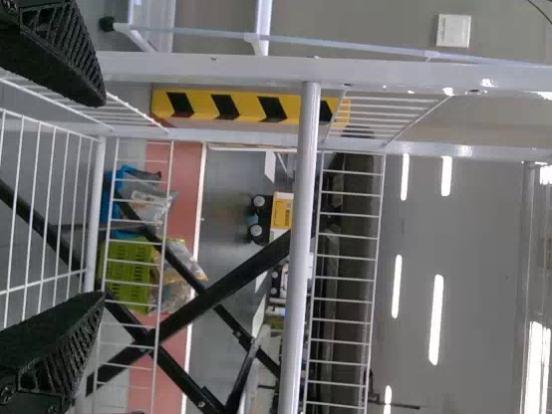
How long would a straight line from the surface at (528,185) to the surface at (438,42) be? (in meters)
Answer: Roughly 1.20 m in a straight line.
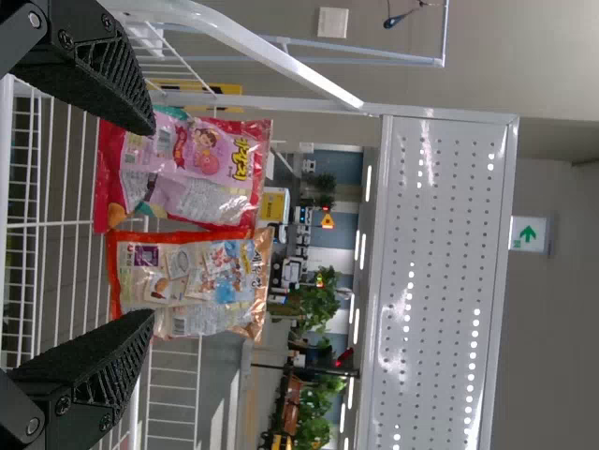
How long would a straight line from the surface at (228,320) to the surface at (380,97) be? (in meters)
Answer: Roughly 1.29 m in a straight line.
